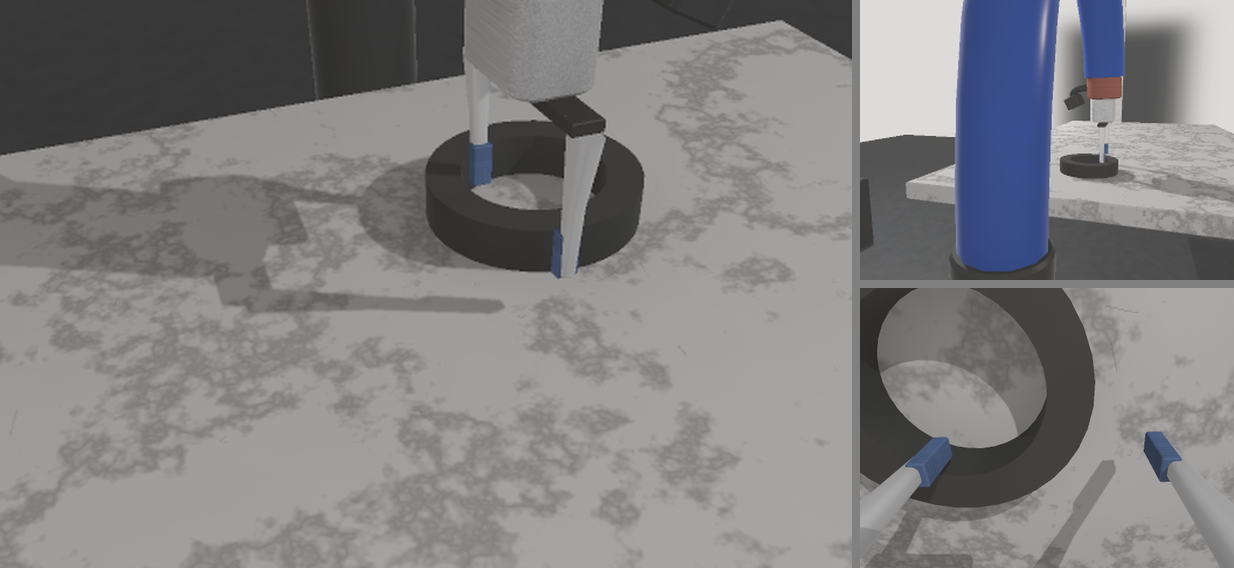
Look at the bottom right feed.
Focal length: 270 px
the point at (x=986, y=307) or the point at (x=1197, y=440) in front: the point at (x=986, y=307)
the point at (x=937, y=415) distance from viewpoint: 13.3 cm
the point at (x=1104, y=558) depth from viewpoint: 17.6 cm
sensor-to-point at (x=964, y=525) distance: 16.5 cm
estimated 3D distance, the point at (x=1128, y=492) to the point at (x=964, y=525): 10.1 cm
